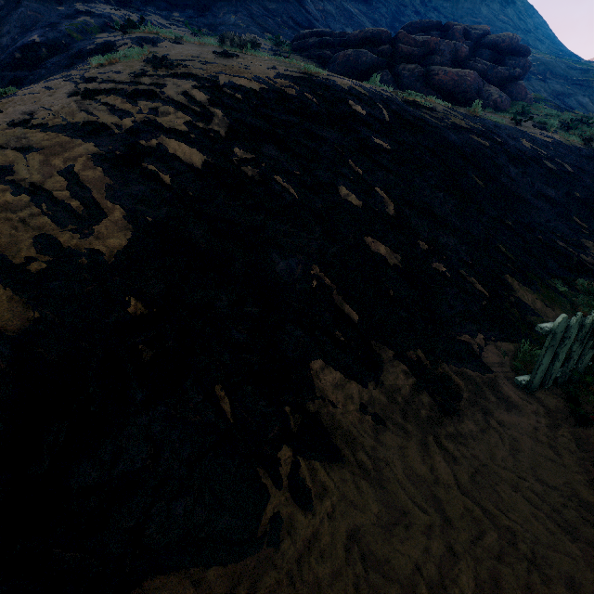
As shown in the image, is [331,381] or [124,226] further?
[124,226]

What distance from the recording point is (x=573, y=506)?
2.38 metres

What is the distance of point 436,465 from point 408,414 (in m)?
0.48

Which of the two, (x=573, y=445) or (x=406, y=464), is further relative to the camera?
(x=573, y=445)

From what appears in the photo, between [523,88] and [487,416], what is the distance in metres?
21.6

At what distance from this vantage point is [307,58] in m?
14.9

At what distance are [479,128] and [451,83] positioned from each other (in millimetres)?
6569

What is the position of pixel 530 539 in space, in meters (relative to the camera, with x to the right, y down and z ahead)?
(1.70, 1.77, 2.16)

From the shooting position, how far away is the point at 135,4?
18.8 metres

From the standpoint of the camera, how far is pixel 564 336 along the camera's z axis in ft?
10.6

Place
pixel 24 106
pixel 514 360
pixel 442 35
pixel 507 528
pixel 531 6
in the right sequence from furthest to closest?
pixel 531 6, pixel 442 35, pixel 24 106, pixel 514 360, pixel 507 528

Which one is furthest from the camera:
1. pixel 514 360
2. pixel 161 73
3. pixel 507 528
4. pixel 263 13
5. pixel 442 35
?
pixel 263 13

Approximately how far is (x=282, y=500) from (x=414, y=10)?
50.9m

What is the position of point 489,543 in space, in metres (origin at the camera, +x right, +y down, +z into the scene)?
(1.39, 1.77, 2.14)

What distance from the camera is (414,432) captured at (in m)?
2.84

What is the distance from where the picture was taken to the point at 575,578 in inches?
77.9

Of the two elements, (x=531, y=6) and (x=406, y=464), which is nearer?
(x=406, y=464)

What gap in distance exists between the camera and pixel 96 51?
9.72 meters

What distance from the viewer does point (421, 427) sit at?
2898 millimetres

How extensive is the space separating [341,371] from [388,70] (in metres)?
16.7

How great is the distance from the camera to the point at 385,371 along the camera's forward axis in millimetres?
3195

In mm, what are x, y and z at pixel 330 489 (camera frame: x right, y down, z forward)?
(267, 1519, 2342)

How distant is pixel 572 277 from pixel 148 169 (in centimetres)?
818
